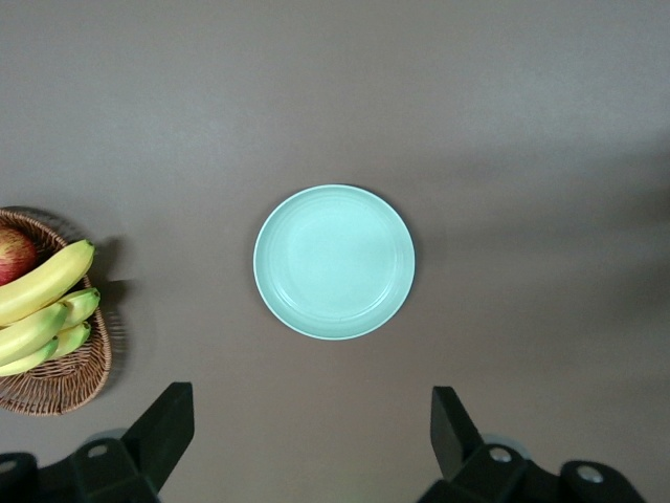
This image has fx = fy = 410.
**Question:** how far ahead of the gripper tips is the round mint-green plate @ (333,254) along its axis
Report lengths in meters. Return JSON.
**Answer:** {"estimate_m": 0.356}

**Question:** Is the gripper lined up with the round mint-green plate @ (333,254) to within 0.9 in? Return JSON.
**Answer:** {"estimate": false}

